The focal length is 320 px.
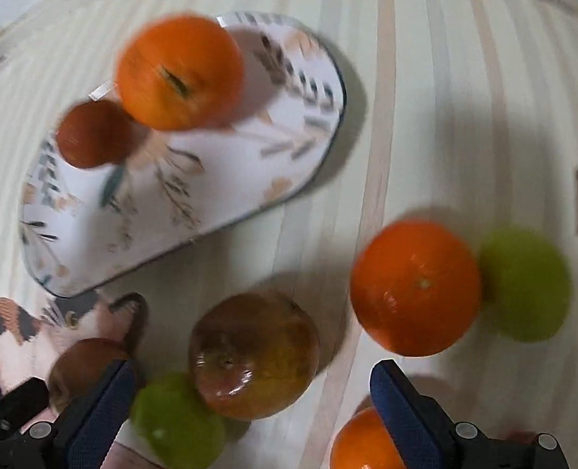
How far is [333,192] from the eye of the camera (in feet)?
0.617

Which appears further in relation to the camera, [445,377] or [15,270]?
[15,270]

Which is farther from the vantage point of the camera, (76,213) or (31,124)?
(31,124)

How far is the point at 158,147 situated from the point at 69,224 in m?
0.101

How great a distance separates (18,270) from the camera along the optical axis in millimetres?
244

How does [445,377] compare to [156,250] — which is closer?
[445,377]

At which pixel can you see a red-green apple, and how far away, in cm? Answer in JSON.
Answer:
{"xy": [255, 354], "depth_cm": 12.9}

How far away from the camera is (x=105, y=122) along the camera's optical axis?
0.600 ft

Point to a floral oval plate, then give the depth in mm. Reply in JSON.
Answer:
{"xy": [296, 161], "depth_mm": 179}

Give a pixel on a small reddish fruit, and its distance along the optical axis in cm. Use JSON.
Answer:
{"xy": [92, 140], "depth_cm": 18.2}

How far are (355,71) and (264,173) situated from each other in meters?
0.098

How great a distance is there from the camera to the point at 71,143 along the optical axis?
0.587 ft

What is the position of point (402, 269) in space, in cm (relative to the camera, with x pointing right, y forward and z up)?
(4.8, 13.0, -1.4)

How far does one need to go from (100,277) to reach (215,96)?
0.137 meters

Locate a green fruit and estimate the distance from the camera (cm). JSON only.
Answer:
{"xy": [179, 424], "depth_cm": 14.0}

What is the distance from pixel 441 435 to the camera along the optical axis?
67mm

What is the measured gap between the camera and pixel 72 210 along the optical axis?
0.223 meters

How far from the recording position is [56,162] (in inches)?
8.98

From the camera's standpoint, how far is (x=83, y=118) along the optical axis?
175 mm

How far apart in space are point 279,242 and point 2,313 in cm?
31.9

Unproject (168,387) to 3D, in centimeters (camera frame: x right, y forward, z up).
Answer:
(-6.4, 15.0, -8.1)
